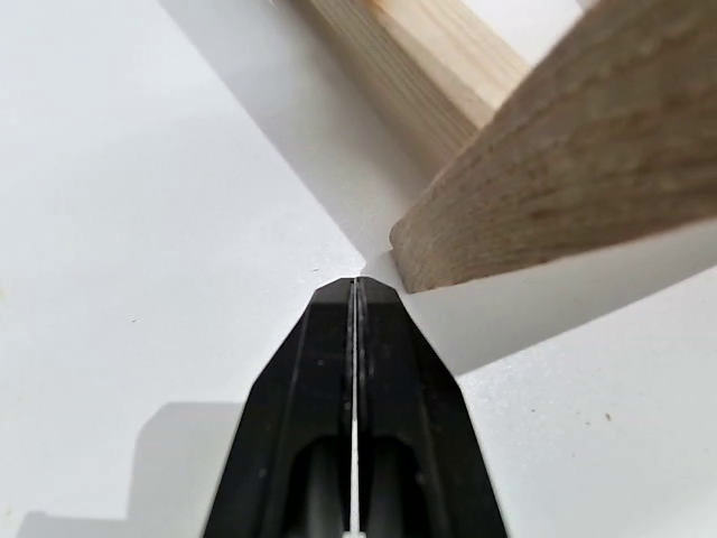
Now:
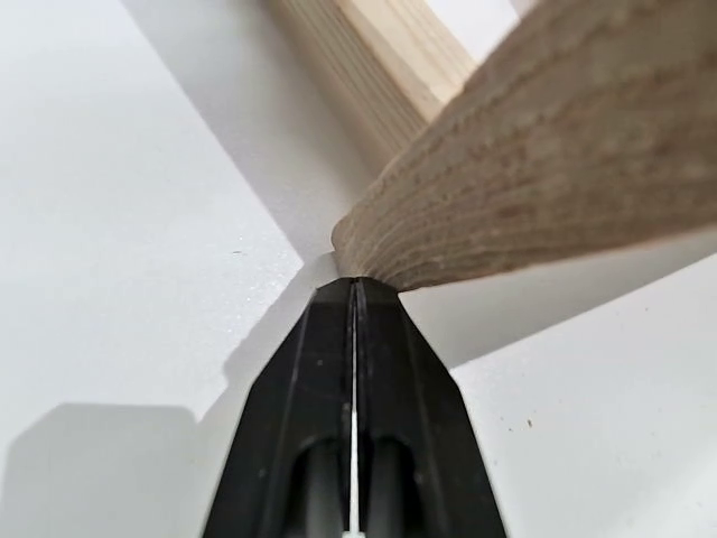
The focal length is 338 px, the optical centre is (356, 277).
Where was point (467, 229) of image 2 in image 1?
moved
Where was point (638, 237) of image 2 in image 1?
on the gripper
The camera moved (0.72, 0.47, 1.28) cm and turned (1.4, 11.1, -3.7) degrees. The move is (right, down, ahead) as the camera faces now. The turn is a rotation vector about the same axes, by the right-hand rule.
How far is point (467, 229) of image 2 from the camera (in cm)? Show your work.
Match in image 1: it moved, so can't triangulate
Estimated depth ≈ 6.4 cm
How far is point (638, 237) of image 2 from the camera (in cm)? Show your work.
Match in image 1: it moves with the camera, so can't triangulate
Estimated depth ≈ 4.8 cm
